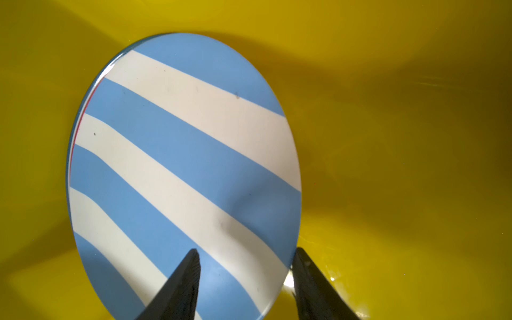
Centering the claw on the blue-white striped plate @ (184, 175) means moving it 4 cm to the left and 2 cm up.
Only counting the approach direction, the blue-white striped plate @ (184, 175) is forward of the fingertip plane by 5 cm.
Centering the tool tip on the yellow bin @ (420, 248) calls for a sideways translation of 11 cm to the right.
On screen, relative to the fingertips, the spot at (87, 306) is lower.
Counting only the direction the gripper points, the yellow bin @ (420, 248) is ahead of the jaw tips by 1 cm.
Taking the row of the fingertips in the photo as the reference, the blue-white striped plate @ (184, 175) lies above it.
